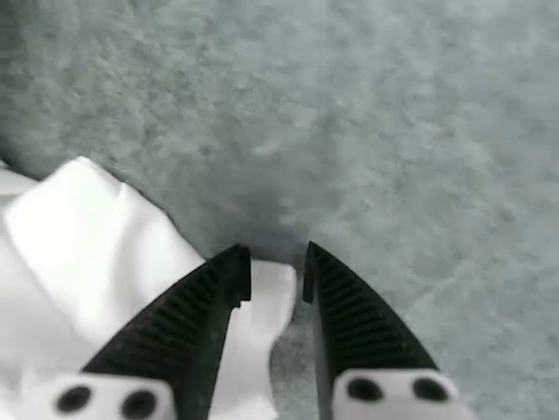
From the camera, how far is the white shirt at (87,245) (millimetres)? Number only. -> 131
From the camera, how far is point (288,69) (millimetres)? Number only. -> 110
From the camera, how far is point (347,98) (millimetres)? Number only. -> 111
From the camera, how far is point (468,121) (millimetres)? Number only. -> 112
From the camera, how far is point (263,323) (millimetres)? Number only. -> 148
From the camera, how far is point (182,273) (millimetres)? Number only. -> 135
